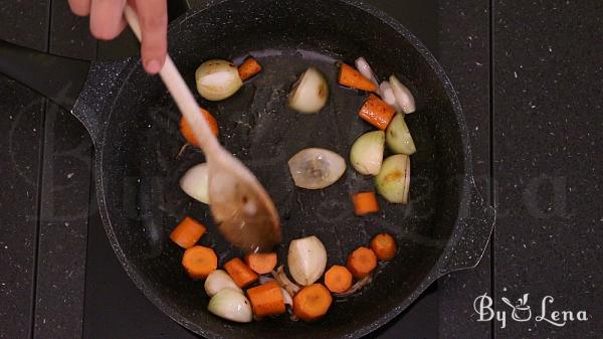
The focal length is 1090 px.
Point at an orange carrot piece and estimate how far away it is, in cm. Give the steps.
Pixel: (189, 129)
Endpoints: (182, 134), (216, 121)
Span in the image = sqrt((216 - 182)**2 + (134 - 121)**2) = 36 px
Physical span ~ 2.9 cm
Depth = focal length * physical span / span in the image = 1090 * 2.9 / 36 = 87.8 cm
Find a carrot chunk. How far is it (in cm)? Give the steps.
Pixel: (312, 302)
Endpoints: (295, 315), (328, 290)
Span in the image = sqrt((328 - 295)**2 + (315 - 290)**2) = 41 px
Physical span ~ 3.2 cm
Depth = focal length * physical span / span in the image = 1090 * 3.2 / 41 = 85.1 cm
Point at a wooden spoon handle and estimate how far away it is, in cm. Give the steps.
Pixel: (180, 94)
Endpoints: (126, 5), (216, 152)
Span in the image = sqrt((216 - 126)**2 + (152 - 5)**2) = 172 px
Physical span ~ 12.0 cm
Depth = focal length * physical span / span in the image = 1090 * 12.0 / 172 = 76.0 cm
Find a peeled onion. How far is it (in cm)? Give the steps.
Pixel: (316, 168)
Endpoints: (289, 170), (345, 166)
Span in the image = sqrt((345 - 289)**2 + (170 - 166)**2) = 56 px
Physical span ~ 4.4 cm
Depth = focal length * physical span / span in the image = 1090 * 4.4 / 56 = 85.6 cm
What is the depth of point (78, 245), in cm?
86.5
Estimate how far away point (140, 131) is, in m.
0.874
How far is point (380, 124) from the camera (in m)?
0.866
